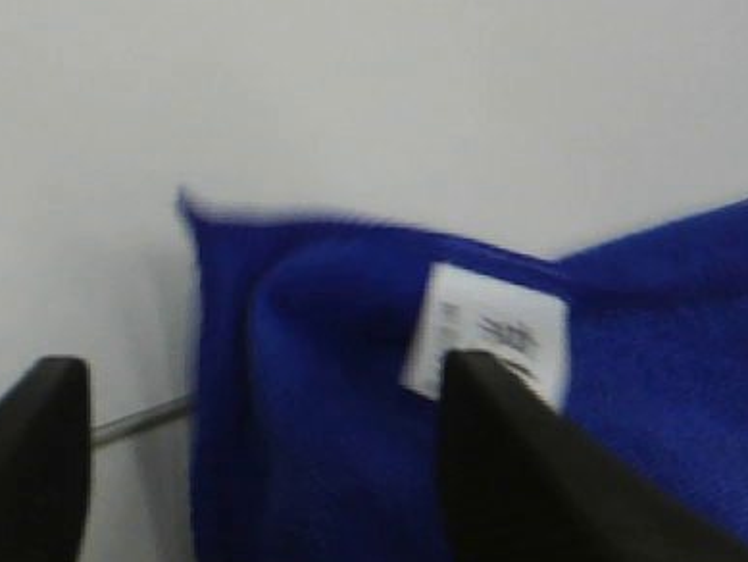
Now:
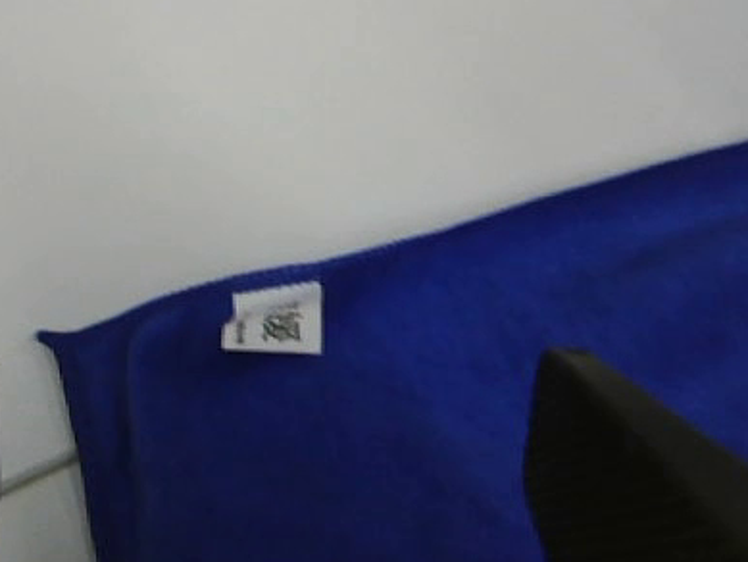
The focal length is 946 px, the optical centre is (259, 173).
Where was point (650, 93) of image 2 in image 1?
out of view
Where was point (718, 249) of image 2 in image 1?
out of view
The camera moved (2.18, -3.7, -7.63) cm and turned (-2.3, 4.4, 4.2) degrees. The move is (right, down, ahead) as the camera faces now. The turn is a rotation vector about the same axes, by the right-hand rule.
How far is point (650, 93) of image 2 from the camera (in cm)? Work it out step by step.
In image 1: out of view, so can't triangulate
Depth ~ 33.9 cm
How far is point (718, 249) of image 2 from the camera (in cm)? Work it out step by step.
In image 1: out of view, so can't triangulate
Depth ~ 29.9 cm
